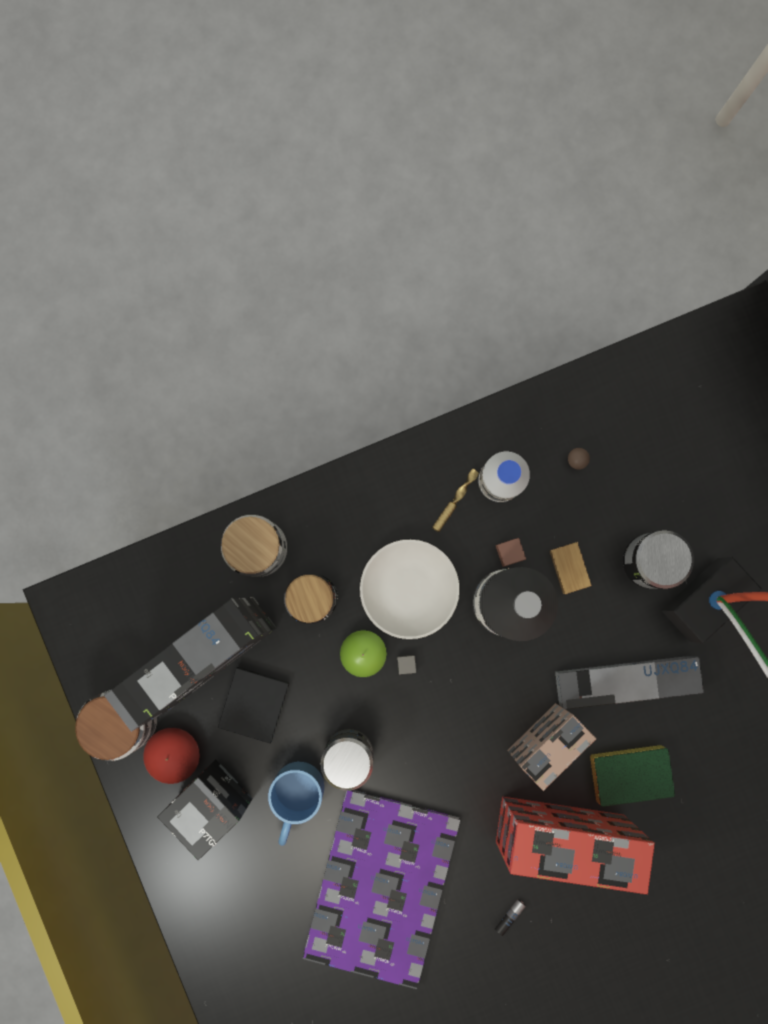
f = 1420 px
Question: depth from camera for the bowl at (409, 589)
In feet, please. Leave out the unit.
Answer: 6.3

Question: depth from camera for the box at (574, 845)
In feet, please. Leave out the unit.
Answer: 5.6

Question: depth from camera for the jar at (310, 598)
In feet, please. Leave out the unit.
Answer: 5.9

Question: depth from camera for the bottle at (504, 476)
In feet, please. Leave out the unit.
Answer: 5.9

